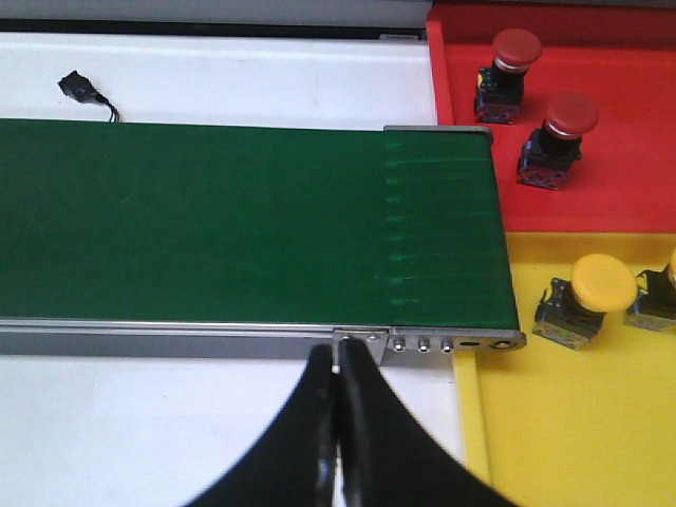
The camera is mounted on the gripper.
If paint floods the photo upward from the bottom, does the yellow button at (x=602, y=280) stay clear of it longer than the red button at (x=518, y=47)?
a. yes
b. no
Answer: b.
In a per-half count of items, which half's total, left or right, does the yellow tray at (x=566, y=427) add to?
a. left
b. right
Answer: b.
